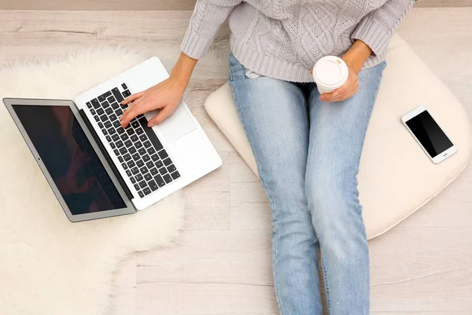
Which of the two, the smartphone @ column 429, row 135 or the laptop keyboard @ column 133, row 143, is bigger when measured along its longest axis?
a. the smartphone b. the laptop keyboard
b.
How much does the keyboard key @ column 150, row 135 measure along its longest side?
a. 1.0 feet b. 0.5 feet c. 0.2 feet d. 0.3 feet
d.
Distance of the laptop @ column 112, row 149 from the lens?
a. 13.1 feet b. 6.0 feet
b.
